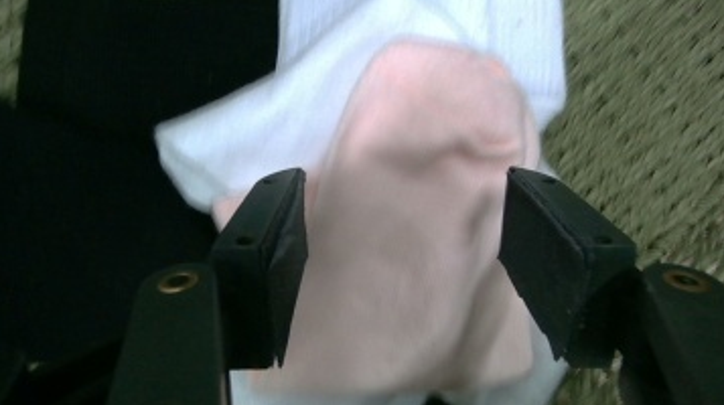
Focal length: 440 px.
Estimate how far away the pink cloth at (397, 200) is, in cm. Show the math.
Actual size ~ 9.4 cm
Edges: (391, 390), (402, 42)
Size in the image = sqrt((402 - 391)**2 + (390 - 42)**2) = 348 px
Depth = focal length * actual size / size in the image = 440 * 9.4 / 348 = 11.9 cm
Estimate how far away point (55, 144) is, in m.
0.121
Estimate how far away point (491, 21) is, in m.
0.152
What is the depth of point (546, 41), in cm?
15.9
